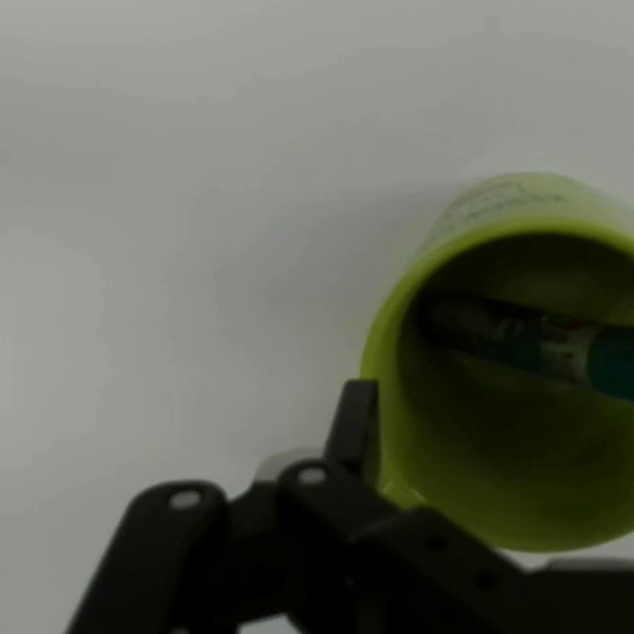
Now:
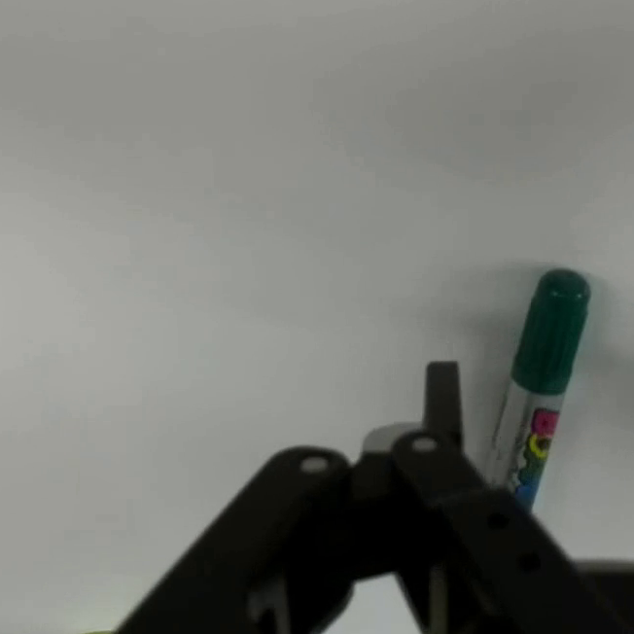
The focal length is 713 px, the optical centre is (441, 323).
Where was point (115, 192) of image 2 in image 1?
out of view
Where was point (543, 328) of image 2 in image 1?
moved
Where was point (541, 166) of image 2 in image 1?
out of view
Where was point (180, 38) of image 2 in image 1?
out of view
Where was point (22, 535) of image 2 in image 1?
[335, 66]
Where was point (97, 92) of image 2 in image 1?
out of view
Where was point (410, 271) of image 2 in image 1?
out of view
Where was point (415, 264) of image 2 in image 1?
out of view
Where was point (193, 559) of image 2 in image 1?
on the gripper
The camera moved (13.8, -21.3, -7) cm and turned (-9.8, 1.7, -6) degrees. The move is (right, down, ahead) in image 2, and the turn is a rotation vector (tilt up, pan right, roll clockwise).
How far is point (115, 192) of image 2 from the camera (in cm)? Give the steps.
Same point in image 1: out of view, so can't triangulate
Depth ≈ 21.2 cm
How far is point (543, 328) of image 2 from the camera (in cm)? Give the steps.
Same point in image 1: it moved, so can't triangulate
Depth ≈ 20.5 cm
